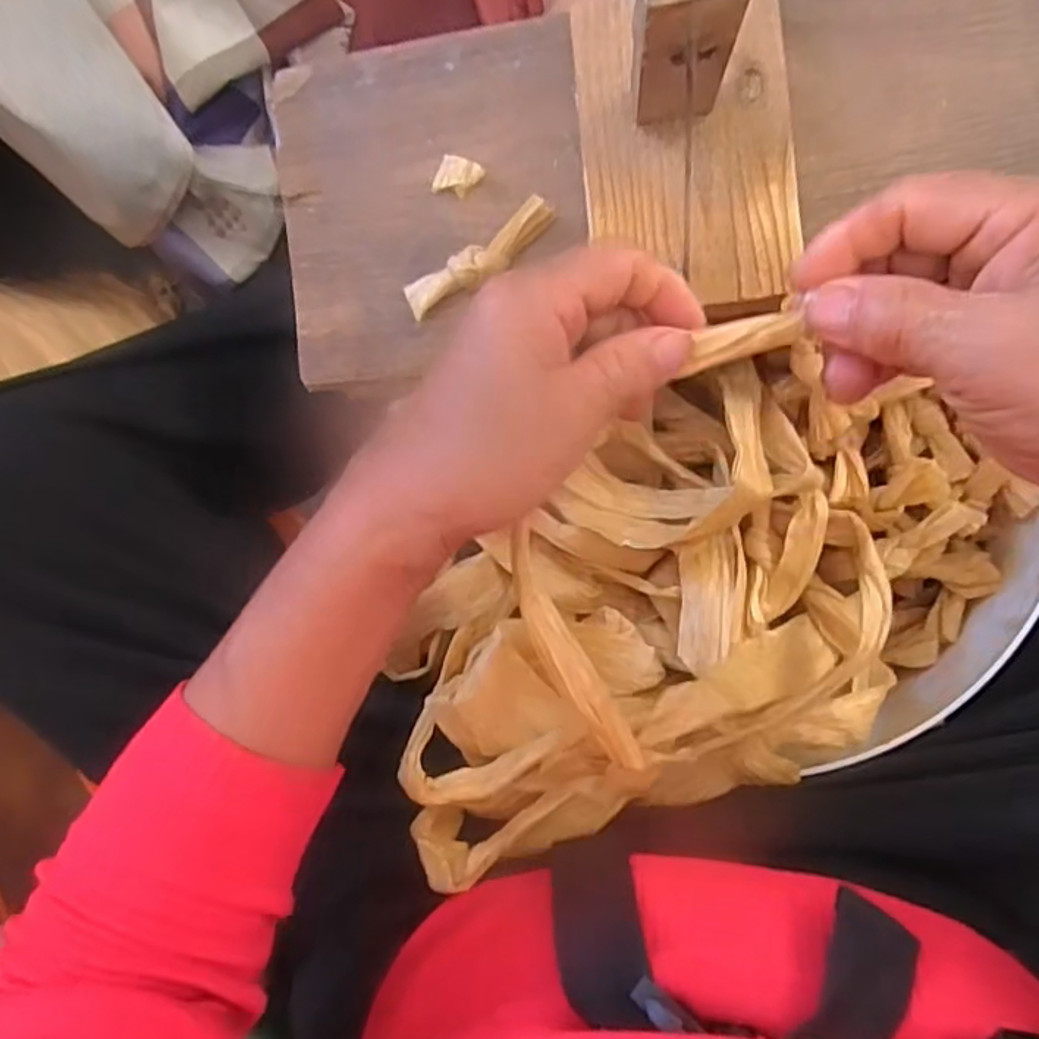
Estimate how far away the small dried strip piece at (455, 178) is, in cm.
37.9
